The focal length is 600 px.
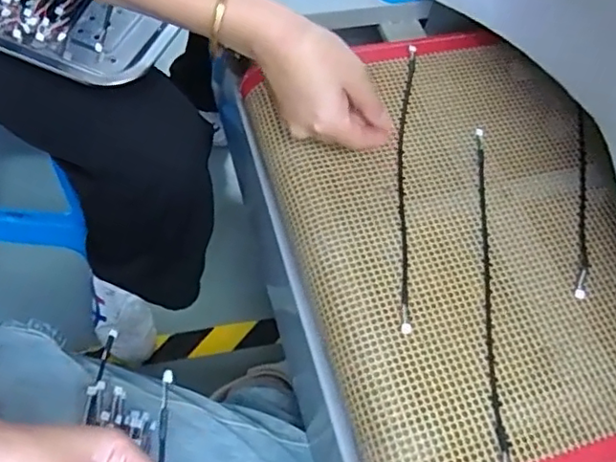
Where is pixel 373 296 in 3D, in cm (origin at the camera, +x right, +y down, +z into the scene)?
(4.8, 4.6, 45.4)

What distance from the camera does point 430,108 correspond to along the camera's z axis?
547 millimetres

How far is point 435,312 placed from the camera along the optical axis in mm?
455

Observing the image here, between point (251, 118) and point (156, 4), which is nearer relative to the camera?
point (156, 4)

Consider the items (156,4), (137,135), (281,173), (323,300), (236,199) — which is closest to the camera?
(156,4)

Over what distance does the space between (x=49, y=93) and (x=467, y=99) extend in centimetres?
39.6

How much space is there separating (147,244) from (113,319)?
0.274 metres

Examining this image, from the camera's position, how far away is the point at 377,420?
1.374 feet

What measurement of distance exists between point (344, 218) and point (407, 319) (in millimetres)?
93

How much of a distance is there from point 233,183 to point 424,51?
61.2 cm

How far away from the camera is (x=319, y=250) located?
0.475 m

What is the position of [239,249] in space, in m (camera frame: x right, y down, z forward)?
(-0.123, 0.029, 1.075)

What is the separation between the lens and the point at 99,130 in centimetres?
57.9

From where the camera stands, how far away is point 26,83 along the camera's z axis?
0.545 m

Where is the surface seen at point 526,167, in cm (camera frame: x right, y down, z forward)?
(19.0, -5.7, 52.5)

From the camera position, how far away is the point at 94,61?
20.95 inches

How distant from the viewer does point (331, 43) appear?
0.436m

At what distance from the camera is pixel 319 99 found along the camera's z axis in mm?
427

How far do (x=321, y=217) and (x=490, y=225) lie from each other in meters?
0.139

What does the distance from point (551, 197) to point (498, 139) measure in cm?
6.6

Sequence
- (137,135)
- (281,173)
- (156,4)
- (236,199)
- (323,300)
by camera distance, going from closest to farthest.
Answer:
(156,4)
(323,300)
(281,173)
(137,135)
(236,199)

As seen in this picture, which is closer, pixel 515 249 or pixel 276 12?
pixel 276 12
